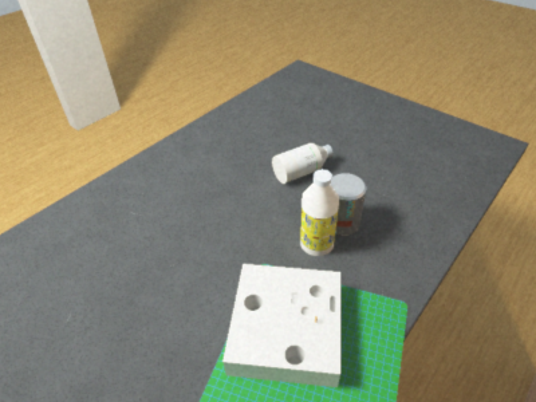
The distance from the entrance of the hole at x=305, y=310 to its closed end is 0.008 m.
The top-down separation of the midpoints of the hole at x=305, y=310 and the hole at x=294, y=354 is 0.074 m.
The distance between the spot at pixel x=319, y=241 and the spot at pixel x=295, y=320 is 0.172 m.
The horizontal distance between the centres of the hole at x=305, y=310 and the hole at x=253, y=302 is 0.087 m.
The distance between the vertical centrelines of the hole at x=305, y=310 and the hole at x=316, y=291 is 0.041 m.
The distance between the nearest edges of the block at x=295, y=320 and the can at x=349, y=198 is 0.122 m.
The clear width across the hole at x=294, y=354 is 0.031 m.
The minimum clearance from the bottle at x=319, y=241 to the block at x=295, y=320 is 0.069 m.
